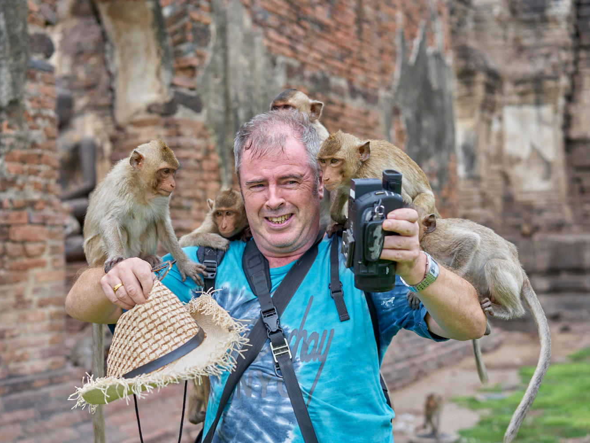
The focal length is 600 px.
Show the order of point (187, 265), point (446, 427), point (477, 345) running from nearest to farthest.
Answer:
1. point (187, 265)
2. point (477, 345)
3. point (446, 427)

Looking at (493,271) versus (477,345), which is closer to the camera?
(493,271)

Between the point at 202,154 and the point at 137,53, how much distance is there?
1118 mm

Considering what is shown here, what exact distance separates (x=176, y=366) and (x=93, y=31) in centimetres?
1015

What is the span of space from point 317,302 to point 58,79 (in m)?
9.57

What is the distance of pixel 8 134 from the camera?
4269mm

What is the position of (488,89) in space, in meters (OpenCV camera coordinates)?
(4.41, -3.01, 13.69)

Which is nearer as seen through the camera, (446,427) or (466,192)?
(446,427)

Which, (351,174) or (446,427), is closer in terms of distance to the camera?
(351,174)

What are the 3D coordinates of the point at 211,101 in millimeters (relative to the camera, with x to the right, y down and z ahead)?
(-786, -1135, 5624)

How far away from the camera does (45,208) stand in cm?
452

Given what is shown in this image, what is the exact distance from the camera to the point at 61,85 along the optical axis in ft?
33.3

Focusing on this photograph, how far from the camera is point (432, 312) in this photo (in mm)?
2033

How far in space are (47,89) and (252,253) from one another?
9.77ft

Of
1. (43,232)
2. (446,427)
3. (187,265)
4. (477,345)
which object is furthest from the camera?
(446,427)

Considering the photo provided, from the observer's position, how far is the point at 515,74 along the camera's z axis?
14.5 meters

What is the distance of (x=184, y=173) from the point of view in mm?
5341

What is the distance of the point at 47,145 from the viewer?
4554 millimetres

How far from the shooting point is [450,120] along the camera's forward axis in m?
10.6

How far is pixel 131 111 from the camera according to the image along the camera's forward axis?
5470 millimetres

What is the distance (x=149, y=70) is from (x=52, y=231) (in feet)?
5.95

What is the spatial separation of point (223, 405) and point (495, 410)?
531cm

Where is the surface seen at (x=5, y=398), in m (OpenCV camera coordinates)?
(-2.00, 1.21, 4.07)
